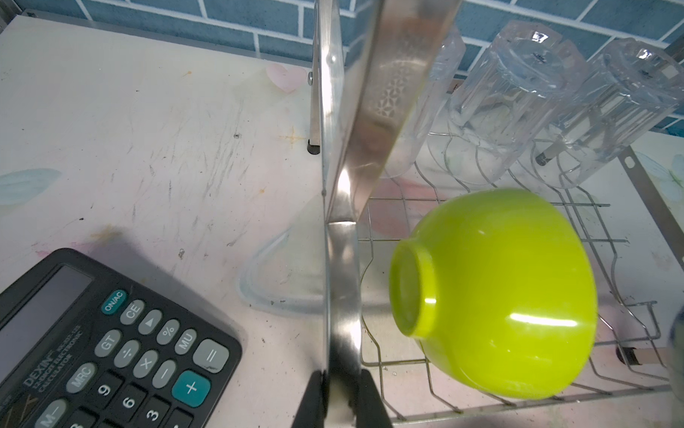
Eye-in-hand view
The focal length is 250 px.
Looking at this photo, what's the depth of the surface at (406, 380)?
Options: 20.7 cm | 11.7 cm
20.7 cm

Looking at this photo, what's the depth of the surface at (289, 106)?
Options: 55.2 cm | 32.1 cm
32.1 cm

Looking at this photo, what's the depth of the surface at (537, 286)?
Options: 1.4 cm | 2.5 cm | 8.9 cm | 4.8 cm
8.9 cm

Looking at this photo, what's the depth of the surface at (505, 198)?
Options: 11.4 cm | 6.0 cm | 1.6 cm | 3.1 cm
11.4 cm

Looking at this photo, what's the depth of the surface at (274, 100)?
Options: 64.0 cm | 32.1 cm | 16.2 cm | 8.1 cm
32.1 cm

Looking at this photo, what's the depth of the surface at (592, 296)?
Options: 3.3 cm | 8.8 cm | 5.4 cm | 2.0 cm
8.8 cm

is the surface at (79, 345) closer than 35 cm to the camera
Options: Yes | No
Yes

If I drew a straight line from the surface at (289, 106) to the surface at (505, 198), how long would it be?
Options: 27.5 cm | 16.7 cm
27.5 cm

